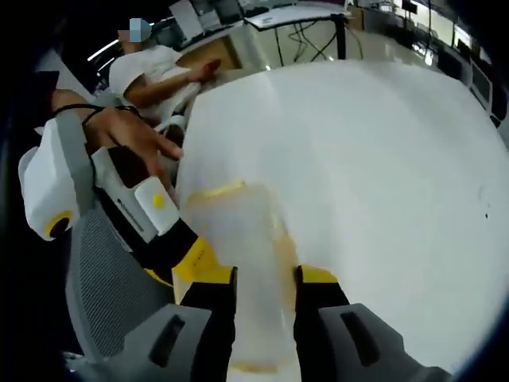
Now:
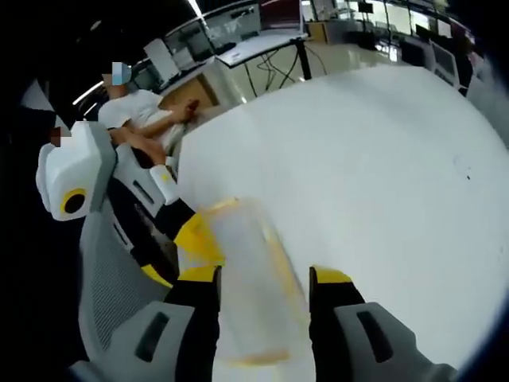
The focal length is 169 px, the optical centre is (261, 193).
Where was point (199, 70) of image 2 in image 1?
[225, 32]
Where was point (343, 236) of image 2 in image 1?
[354, 251]
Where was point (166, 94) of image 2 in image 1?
[186, 52]
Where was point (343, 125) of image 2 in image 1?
[378, 120]
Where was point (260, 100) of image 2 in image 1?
[287, 70]
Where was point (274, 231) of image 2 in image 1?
[281, 228]
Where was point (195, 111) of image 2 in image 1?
[215, 71]
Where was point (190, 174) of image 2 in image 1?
[197, 141]
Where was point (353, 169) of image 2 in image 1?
[381, 176]
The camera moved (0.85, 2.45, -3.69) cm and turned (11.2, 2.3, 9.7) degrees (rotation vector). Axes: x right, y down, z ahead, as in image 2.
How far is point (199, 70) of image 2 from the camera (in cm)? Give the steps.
Same point in image 1: (225, 32)
Lens distortion: too large to triangulate
Depth by eye: about 136.0 cm
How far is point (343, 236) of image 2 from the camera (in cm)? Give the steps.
Same point in image 1: (354, 251)
Lens distortion: too large to triangulate
Depth by eye: about 19.5 cm
